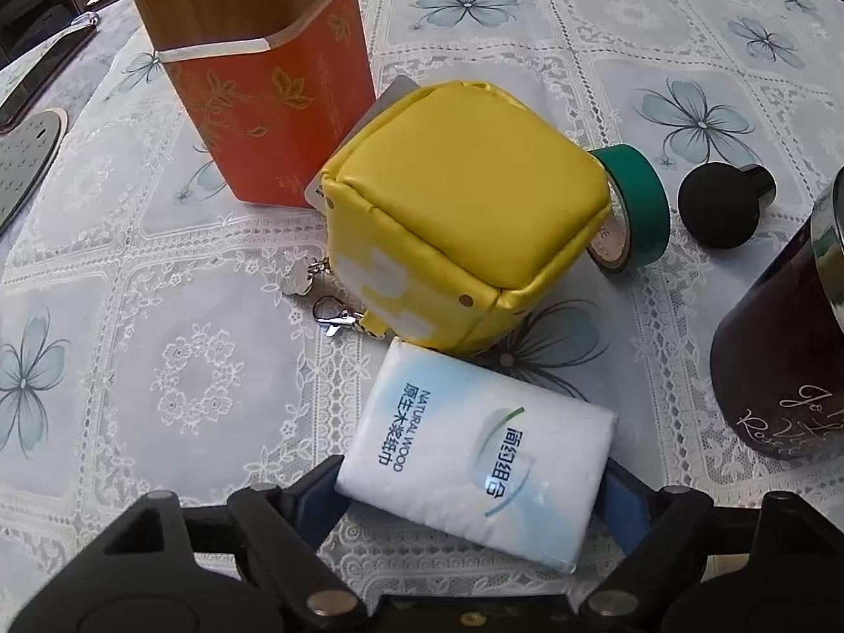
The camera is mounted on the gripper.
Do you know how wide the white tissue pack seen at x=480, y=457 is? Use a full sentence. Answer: To fit around the white tissue pack seen at x=480, y=457, the fingers should spread 5 centimeters.
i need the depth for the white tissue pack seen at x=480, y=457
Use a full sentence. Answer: The white tissue pack seen at x=480, y=457 is at a depth of 10 centimeters.
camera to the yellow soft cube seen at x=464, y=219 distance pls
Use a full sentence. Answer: From the viewpoint of this photo, the yellow soft cube seen at x=464, y=219 is 9 centimeters away.
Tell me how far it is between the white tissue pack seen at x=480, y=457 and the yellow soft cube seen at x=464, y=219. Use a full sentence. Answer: From the white tissue pack seen at x=480, y=457 to the yellow soft cube seen at x=464, y=219 it is 6 centimeters.
